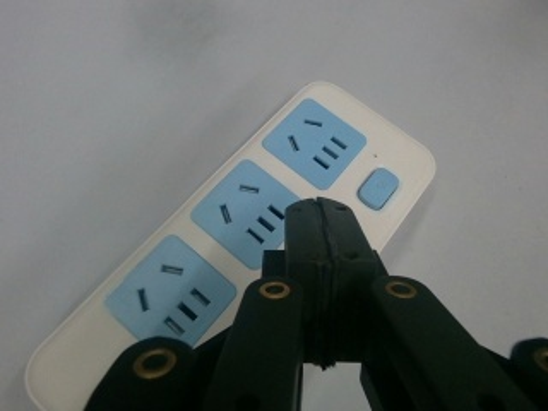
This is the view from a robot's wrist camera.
What gripper opening do I need for the blue switch button?
1.2 cm
So how far away from us is the strip in this picture?
14.0 cm
the depth at the blue switch button?
15.2 cm
